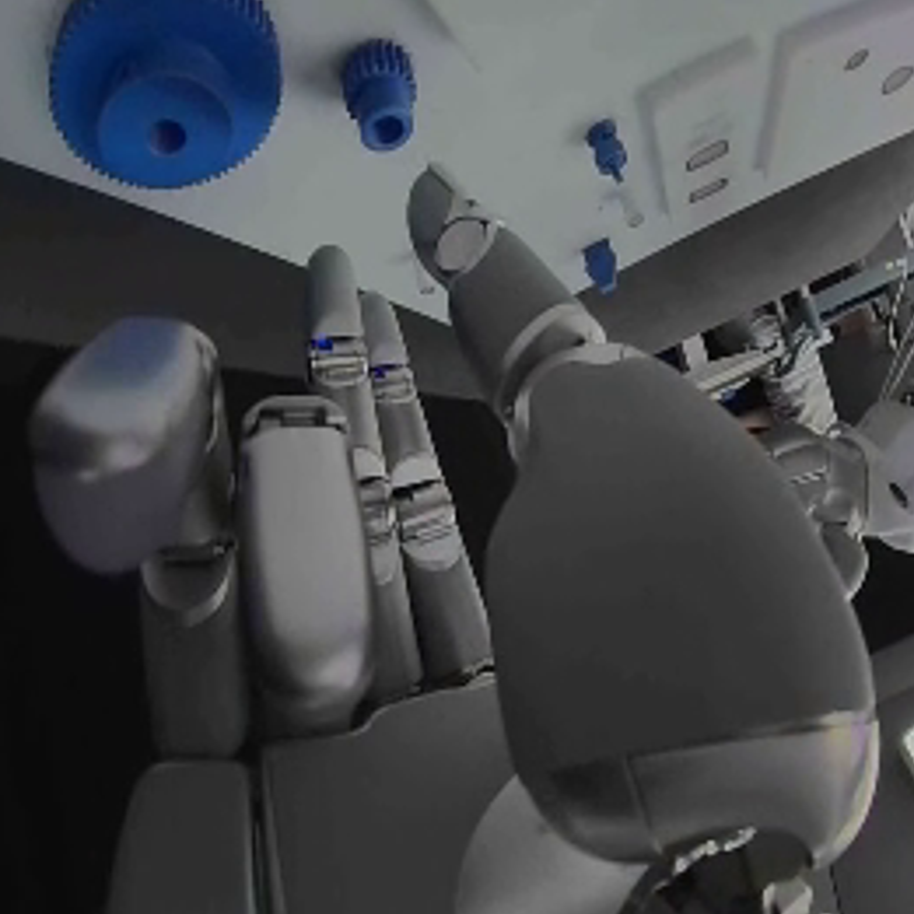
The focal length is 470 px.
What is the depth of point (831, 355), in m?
1.245
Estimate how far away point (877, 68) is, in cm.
16.6
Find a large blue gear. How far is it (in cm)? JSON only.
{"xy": [162, 71], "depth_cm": 7.6}
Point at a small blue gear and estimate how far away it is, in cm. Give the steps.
Location: (376, 92)
Endpoints: (368, 45), (394, 150)
Span in pixels = sqrt((394 - 368)^2 + (150 - 45)^2) = 108 px
Physical span: about 2.6 cm
Depth = focal length * physical span / span in pixels = 470 * 2.6 / 108 = 11.3 cm
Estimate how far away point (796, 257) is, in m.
0.470
